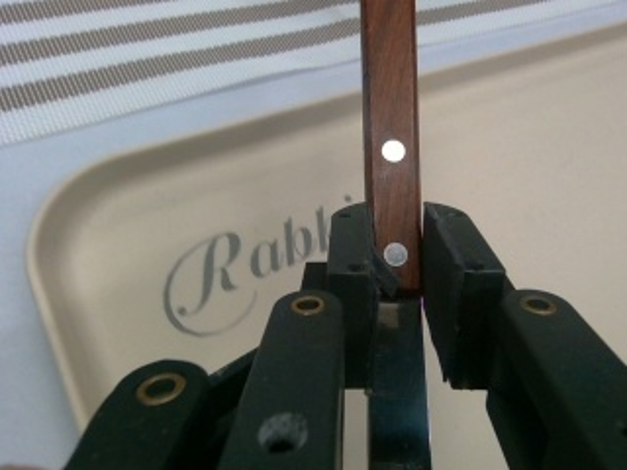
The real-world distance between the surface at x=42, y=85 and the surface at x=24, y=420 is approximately 12.1 centimeters.
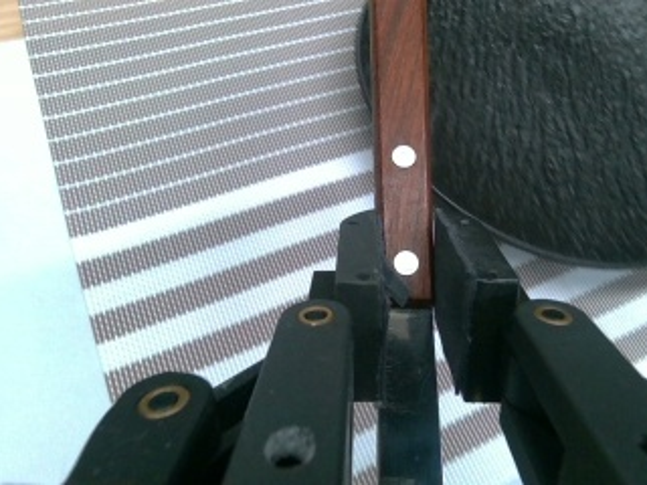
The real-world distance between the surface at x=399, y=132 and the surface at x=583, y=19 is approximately 22.1 centimeters.
